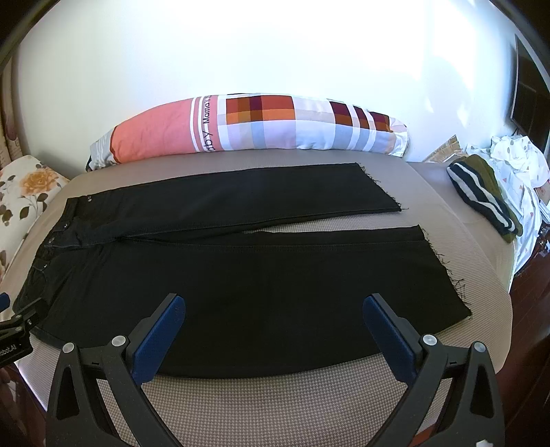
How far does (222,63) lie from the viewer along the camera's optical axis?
436 mm

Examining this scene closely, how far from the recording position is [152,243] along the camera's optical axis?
285 mm

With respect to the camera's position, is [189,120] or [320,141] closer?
[189,120]

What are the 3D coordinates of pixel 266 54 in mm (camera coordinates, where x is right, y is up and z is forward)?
(-18, 493, 429)

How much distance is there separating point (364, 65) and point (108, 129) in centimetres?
86.0

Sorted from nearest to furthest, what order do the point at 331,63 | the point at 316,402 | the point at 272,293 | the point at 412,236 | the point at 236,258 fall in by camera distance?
the point at 316,402 → the point at 272,293 → the point at 236,258 → the point at 412,236 → the point at 331,63

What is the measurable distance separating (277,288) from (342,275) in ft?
0.284

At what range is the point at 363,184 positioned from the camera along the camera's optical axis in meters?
0.426

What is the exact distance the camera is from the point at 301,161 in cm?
50.1

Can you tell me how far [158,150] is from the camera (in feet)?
1.670

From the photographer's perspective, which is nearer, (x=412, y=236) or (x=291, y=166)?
(x=412, y=236)

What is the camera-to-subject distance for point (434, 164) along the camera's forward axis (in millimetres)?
608

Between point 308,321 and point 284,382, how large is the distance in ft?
0.240

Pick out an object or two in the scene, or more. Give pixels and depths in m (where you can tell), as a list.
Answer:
- striped dark garment (481, 196)
- beige bed cover (275, 405): 0.152 m

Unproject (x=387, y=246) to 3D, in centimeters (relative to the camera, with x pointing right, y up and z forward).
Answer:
(17.5, -2.0, 29.5)

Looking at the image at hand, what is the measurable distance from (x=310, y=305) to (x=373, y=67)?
0.681m

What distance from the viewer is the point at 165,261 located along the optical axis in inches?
10.49

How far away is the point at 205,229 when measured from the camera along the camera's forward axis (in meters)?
0.309
